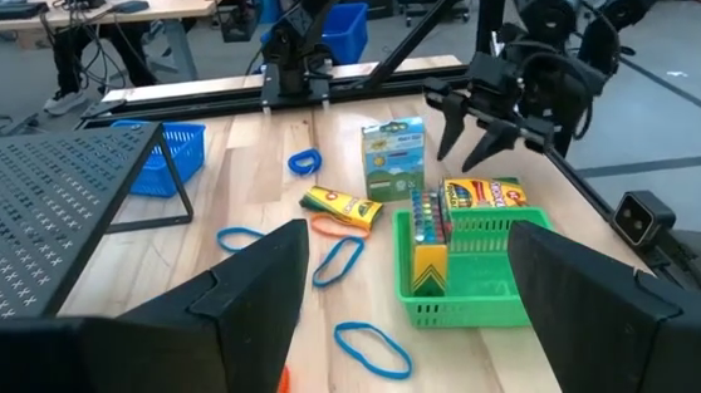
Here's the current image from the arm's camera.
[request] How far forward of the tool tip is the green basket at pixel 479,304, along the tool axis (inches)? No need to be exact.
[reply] 7 inches
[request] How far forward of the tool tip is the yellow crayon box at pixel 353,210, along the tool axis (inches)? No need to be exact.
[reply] 13 inches
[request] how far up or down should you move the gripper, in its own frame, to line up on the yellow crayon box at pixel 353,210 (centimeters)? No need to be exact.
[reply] 15 centimeters down
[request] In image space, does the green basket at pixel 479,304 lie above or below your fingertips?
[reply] below
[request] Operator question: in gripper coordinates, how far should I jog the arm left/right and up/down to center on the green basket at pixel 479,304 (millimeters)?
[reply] 77 millimeters right and 169 millimeters down
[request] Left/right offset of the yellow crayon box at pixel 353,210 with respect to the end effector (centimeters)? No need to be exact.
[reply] 4 centimeters left
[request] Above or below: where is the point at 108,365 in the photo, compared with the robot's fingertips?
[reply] below
